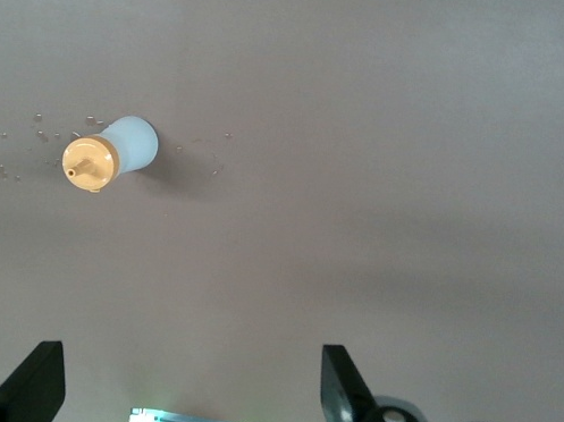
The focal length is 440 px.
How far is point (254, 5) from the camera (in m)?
0.539
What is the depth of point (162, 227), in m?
0.620
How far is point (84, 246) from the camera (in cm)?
63.6
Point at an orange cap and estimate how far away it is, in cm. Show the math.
Location: (90, 157)
Edges: (74, 142), (108, 183)
Size in pixels = sqrt((108 - 74)**2 + (183 - 142)**2) = 53 px
Physical size ~ 5.2 cm
Distance = focal length * physical size / size in pixels = 440 * 5.2 / 53 = 43.2 cm
